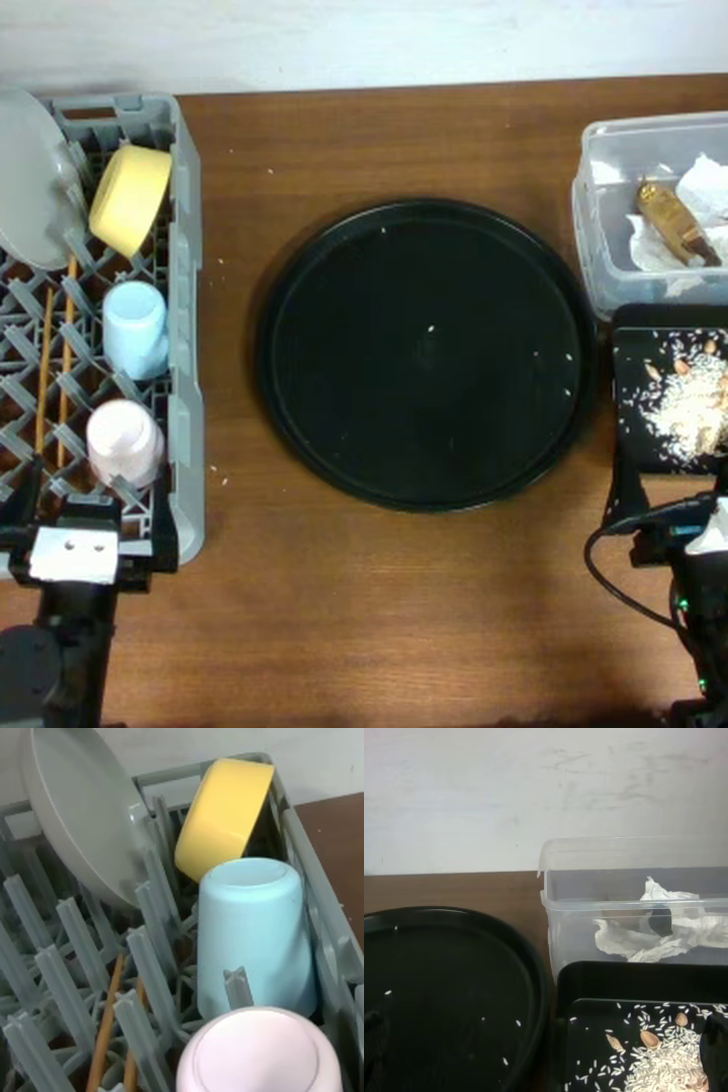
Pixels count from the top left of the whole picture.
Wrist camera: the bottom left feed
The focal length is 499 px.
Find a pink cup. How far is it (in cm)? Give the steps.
Pixel: (257, 1079)
Endpoints: (176, 1076), (341, 1076)
Size in the image = 341 − 176 = 165 px
Actual size ≈ 5.9 cm
Distance = focal length × actual size ÷ size in the image = 499 × 5.9 ÷ 165 = 17.8 cm
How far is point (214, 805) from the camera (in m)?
0.363
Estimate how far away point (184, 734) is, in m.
0.577
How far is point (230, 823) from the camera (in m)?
0.359
